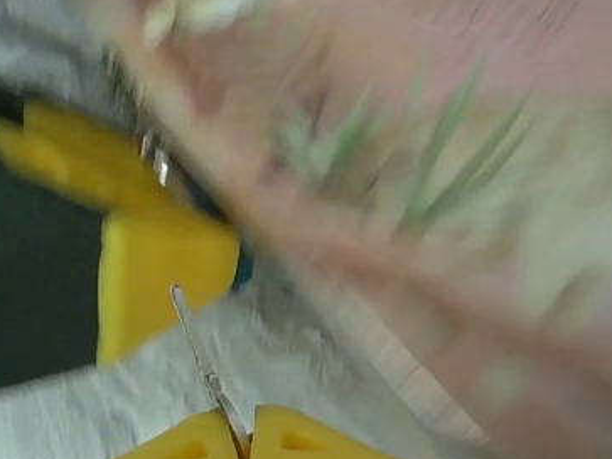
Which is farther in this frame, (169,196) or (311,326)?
(311,326)

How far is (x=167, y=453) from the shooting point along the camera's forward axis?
78 millimetres

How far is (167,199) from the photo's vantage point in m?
0.157

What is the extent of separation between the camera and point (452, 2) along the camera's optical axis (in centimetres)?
13.1

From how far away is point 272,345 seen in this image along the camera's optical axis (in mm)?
222

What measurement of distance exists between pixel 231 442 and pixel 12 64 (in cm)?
31.6

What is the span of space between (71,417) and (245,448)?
7.37 inches

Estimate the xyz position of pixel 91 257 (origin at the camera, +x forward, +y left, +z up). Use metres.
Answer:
(0.130, 0.043, -0.006)

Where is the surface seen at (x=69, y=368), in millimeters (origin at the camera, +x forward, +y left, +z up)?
(138, 51, -30)

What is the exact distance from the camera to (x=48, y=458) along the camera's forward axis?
0.786ft

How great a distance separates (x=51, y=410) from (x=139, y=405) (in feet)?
0.133

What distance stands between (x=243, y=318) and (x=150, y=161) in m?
0.077

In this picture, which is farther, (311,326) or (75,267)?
(311,326)

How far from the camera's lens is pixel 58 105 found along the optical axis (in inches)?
6.98

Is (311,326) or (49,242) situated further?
(311,326)

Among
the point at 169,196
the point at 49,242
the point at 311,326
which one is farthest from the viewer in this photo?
the point at 311,326

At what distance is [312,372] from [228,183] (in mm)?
97

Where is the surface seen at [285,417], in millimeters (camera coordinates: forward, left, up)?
(88, 3, -25)

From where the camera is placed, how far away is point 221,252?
0.503 ft

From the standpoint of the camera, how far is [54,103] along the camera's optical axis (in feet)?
0.580

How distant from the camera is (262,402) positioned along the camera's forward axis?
0.217 meters

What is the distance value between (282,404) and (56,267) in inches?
4.19

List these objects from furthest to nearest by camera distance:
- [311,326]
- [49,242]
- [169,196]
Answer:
[311,326], [169,196], [49,242]
